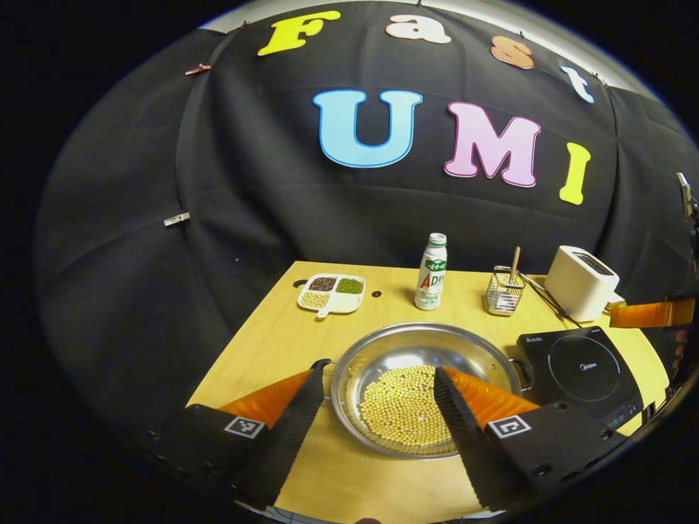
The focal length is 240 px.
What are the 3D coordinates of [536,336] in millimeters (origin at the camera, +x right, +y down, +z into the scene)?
(361, 167, 325)

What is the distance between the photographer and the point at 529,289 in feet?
1.850

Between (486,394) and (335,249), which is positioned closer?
(486,394)

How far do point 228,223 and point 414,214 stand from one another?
64.2 centimetres

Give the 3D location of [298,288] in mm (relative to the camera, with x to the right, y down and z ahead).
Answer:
(-143, 82, 631)

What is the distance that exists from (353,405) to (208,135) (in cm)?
96.6

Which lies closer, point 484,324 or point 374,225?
point 484,324

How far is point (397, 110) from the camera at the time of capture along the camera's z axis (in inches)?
22.25

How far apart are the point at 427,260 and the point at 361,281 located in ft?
0.703

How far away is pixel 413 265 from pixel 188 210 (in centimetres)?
86.1

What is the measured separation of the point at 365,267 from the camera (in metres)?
0.752

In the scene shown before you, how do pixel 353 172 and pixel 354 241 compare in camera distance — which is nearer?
pixel 353 172

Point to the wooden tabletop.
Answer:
(273, 342)

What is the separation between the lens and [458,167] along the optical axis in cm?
63.2

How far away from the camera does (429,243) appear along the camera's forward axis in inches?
18.98

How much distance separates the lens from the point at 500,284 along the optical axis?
46.8 centimetres

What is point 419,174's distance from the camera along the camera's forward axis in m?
0.666

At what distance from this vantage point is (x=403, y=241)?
773 mm
